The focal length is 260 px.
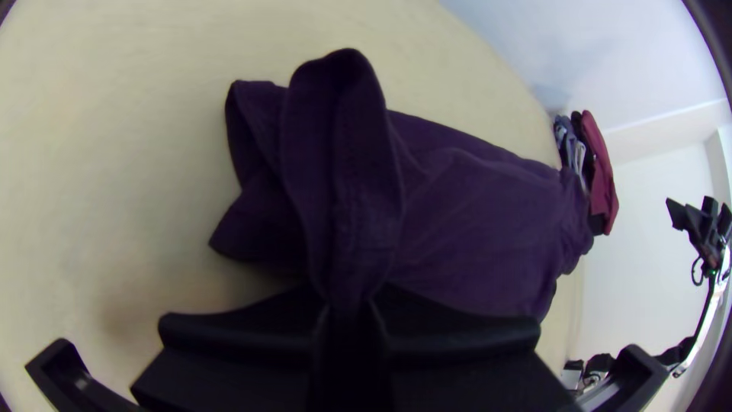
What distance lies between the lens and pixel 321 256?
0.262ft

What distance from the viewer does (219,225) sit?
8.8 centimetres

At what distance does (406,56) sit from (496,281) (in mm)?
176

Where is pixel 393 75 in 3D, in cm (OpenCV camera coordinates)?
(2.8, -8.5, 14.7)

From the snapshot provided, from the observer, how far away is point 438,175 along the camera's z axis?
151 mm

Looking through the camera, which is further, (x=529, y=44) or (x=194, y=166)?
(x=529, y=44)

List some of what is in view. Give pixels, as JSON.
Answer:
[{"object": "t-shirt", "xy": [473, 221]}]

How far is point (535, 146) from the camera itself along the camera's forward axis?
0.288 meters

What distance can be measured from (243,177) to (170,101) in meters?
0.046

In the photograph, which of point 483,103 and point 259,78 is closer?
point 259,78

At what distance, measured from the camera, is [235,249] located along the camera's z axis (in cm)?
8.9

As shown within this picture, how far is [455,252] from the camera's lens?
0.498 ft

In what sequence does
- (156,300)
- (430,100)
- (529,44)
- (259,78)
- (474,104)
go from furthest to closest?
(529,44) → (474,104) → (430,100) → (259,78) → (156,300)

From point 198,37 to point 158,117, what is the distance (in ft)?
0.150

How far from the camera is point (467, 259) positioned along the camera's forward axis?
0.513ft

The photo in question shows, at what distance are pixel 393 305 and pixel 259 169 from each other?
0.070m

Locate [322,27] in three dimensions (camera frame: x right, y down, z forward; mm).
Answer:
(-15, -106, 124)

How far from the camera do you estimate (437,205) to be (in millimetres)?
148
